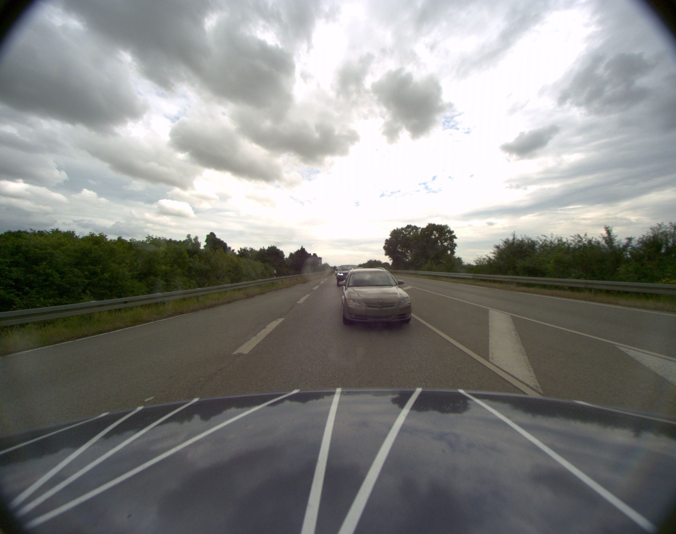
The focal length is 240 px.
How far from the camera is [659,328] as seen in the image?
220 inches

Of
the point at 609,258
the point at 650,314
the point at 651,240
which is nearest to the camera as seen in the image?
the point at 650,314

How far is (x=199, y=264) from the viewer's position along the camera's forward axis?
23.4 metres

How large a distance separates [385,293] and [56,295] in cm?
1577

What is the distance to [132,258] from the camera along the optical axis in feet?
53.6

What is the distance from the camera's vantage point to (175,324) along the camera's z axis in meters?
7.55

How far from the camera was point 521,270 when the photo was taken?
14.3m

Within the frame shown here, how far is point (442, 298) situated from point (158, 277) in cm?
2083

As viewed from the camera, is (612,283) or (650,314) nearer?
(650,314)

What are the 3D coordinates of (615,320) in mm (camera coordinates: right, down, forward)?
(7419, 1356, 6377)

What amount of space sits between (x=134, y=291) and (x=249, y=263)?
22.8 metres

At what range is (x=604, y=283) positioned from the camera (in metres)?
10.5

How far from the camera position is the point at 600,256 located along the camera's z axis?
35.5ft

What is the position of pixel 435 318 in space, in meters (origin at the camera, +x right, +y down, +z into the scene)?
(2.91, 1.48, 7.15)

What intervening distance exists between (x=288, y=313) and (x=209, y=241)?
107 feet

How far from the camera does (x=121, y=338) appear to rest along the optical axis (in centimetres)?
611

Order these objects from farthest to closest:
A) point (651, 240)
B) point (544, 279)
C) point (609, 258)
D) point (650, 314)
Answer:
point (544, 279) → point (609, 258) → point (651, 240) → point (650, 314)

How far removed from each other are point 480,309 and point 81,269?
1996 centimetres

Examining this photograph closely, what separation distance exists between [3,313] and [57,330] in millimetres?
7384

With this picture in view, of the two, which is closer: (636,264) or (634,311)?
(634,311)

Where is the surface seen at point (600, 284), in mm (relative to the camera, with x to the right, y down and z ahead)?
(11802, 666, 10717)

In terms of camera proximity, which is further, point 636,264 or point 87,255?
point 87,255

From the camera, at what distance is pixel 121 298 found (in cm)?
1489
